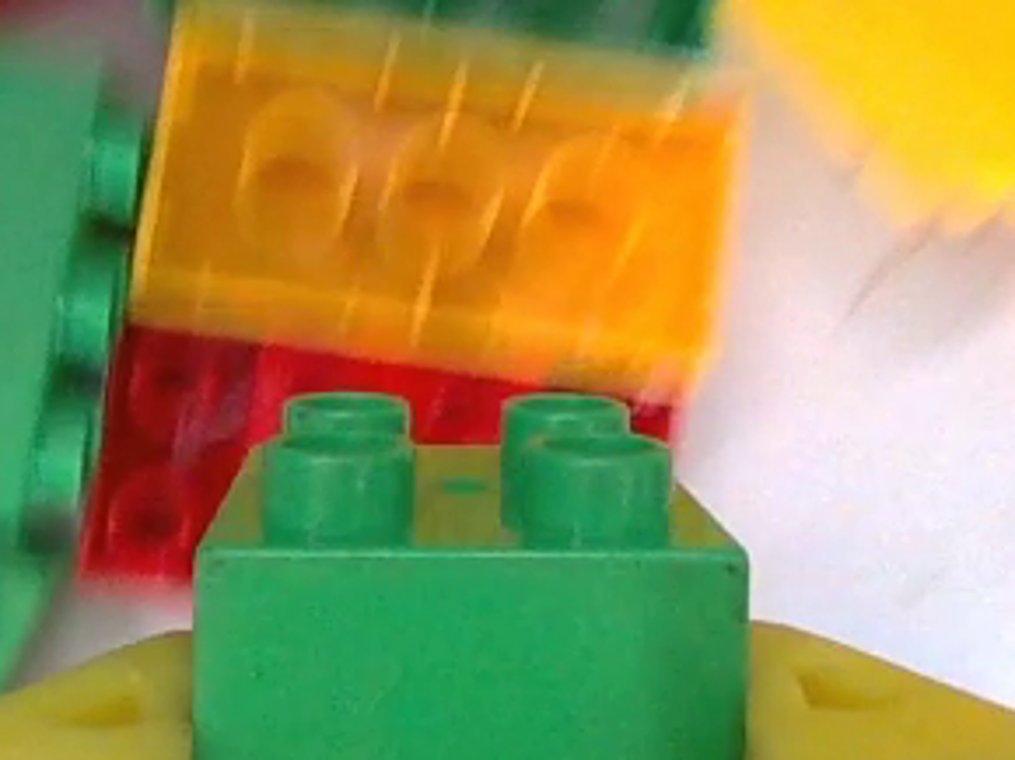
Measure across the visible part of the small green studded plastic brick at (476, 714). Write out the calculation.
True size: about 3.1 cm
Opposite edges: (194, 714), (743, 714)
Size in pixels = 743 - 194 = 549 px
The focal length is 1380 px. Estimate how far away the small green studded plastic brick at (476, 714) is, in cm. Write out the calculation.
Depth = focal length * true size / size in pixels = 1380 * 3.1 / 549 = 7.8 cm
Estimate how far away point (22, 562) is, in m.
0.149
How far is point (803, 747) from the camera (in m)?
0.073
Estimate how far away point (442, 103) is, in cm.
15.5
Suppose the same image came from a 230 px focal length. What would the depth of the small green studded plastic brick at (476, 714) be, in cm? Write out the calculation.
Depth = focal length * true size / size in pixels = 230 * 3.1 / 549 = 1.3 cm
